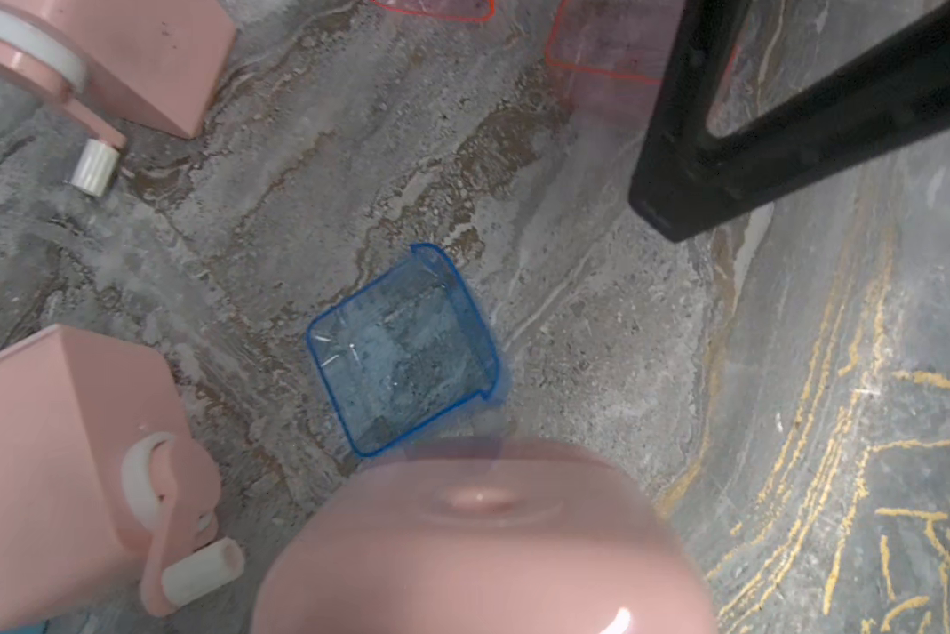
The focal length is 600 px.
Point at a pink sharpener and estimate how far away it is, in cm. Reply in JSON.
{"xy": [73, 505], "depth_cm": 17.8}
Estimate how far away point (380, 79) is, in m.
0.241
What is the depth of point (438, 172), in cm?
23.2
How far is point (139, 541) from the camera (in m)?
0.182
